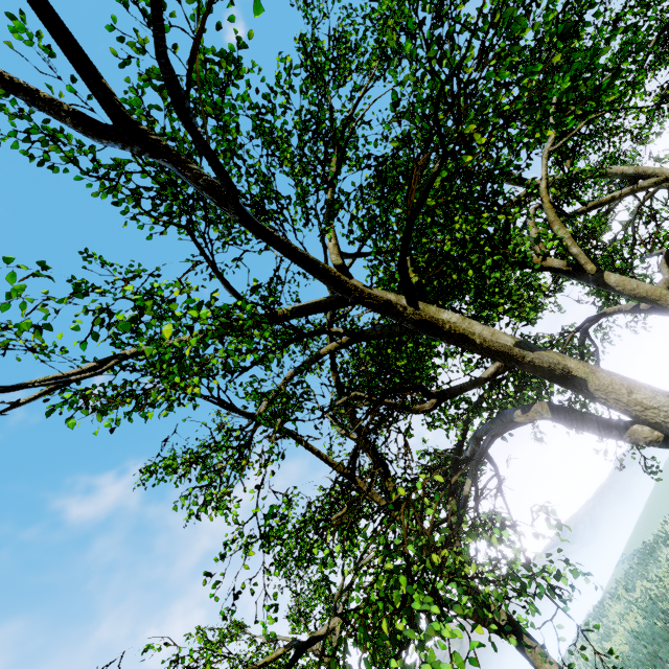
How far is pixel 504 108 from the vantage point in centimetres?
510

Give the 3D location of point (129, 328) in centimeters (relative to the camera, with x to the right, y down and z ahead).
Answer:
(-204, -6, 333)

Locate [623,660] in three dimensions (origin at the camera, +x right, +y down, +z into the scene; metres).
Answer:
(17.11, 19.27, 19.80)

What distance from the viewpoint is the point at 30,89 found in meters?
2.80

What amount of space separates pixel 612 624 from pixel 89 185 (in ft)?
144

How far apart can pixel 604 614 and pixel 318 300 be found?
148 feet

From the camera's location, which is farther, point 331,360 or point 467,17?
point 331,360

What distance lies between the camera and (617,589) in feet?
103

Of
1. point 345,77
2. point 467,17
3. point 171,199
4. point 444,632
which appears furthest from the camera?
point 345,77

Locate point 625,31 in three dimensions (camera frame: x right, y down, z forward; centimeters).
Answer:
(450, -468, 517)

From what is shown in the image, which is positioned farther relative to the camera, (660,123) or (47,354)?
(660,123)

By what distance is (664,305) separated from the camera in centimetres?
731

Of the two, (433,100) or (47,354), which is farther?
(47,354)

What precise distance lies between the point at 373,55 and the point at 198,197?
9.23 m

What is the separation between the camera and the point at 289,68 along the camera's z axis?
773 centimetres

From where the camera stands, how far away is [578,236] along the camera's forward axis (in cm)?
1093

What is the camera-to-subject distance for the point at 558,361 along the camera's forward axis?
17.0 feet

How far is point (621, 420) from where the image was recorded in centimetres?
473

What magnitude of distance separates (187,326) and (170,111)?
589 centimetres

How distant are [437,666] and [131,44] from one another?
35.8ft

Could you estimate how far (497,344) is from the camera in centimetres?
506

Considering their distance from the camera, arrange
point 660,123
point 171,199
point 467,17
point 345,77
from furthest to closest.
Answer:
point 660,123 > point 345,77 > point 467,17 > point 171,199

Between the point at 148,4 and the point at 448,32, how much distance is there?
17.5ft
